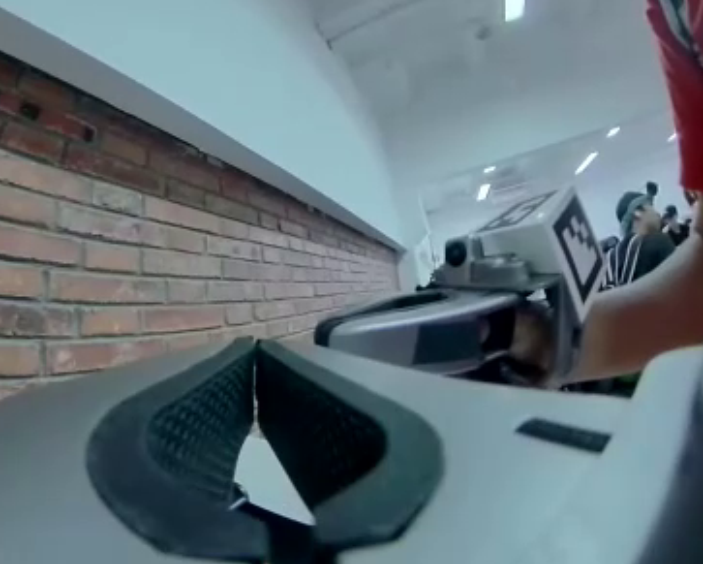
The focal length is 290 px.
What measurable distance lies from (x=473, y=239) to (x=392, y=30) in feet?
9.02

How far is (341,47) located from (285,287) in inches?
76.63

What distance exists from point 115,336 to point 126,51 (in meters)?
0.52

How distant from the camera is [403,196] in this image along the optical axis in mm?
3223

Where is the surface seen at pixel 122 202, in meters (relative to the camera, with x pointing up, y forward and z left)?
(0.132, 0.429, 0.429)

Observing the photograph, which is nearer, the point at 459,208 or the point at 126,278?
the point at 126,278

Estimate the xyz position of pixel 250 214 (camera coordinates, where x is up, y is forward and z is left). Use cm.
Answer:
(20.2, 84.8, 30.4)

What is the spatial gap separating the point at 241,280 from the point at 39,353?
533 mm

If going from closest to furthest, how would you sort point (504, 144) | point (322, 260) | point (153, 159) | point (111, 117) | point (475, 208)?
point (111, 117)
point (153, 159)
point (322, 260)
point (504, 144)
point (475, 208)

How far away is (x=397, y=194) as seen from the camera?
3222mm

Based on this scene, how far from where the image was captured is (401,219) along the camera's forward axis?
3.20 metres

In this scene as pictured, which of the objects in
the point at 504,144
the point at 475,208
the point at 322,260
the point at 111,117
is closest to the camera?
the point at 111,117

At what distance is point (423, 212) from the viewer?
3325mm

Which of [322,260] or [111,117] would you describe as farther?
[322,260]

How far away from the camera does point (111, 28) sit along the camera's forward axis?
248 mm

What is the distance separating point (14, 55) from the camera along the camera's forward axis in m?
0.15

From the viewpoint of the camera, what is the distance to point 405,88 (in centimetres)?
288.1

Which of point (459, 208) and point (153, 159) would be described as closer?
point (153, 159)

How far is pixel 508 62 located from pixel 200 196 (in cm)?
382.3

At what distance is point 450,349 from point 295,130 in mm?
971

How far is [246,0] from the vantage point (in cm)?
69.6

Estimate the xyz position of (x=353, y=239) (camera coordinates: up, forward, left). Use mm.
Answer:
(262, 1870, -17)

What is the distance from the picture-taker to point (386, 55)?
7.616 feet
